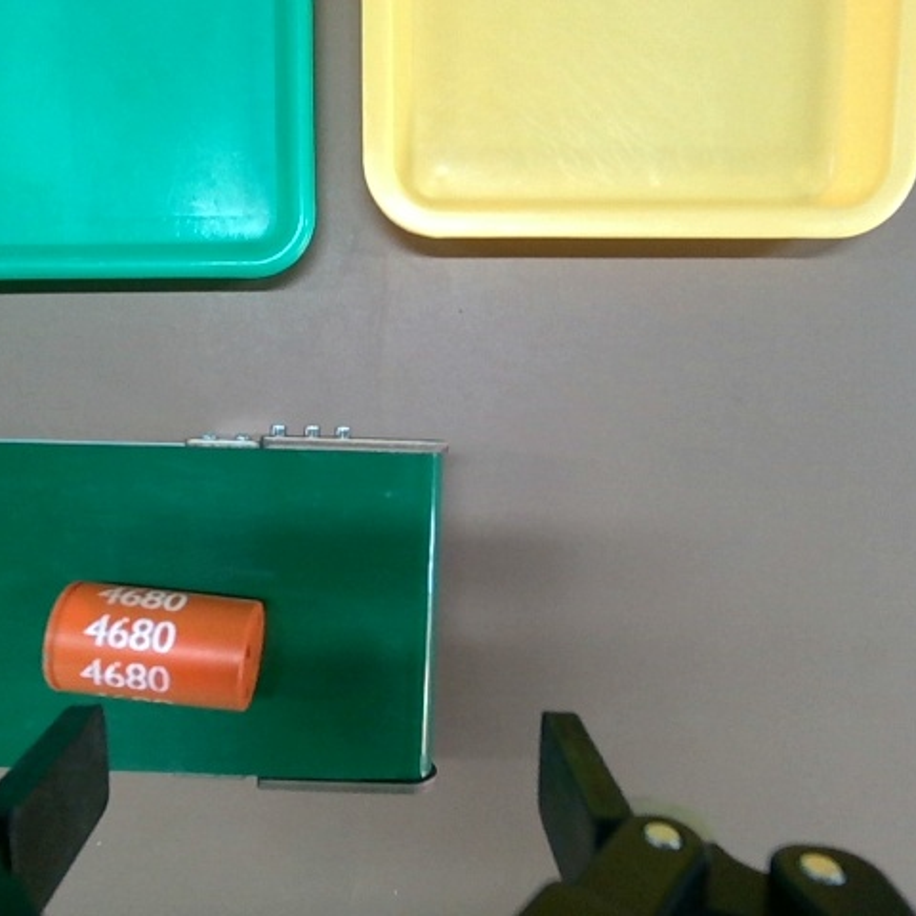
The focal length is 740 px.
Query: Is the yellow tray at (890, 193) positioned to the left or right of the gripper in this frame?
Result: Right, that's it.
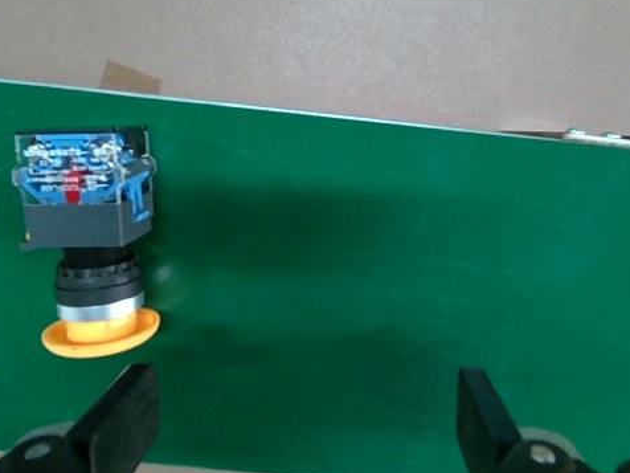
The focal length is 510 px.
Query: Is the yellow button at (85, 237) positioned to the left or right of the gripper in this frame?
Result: Left, that's it.
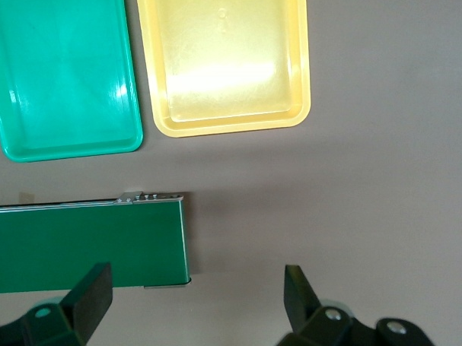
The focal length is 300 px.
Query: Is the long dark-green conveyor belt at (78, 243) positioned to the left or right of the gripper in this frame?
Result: Left, that's it.
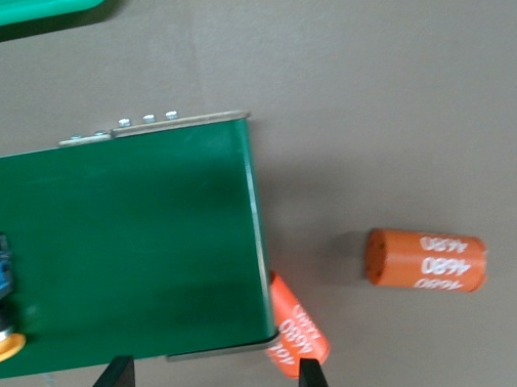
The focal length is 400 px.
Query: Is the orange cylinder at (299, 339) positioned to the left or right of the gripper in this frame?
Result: Right, that's it.
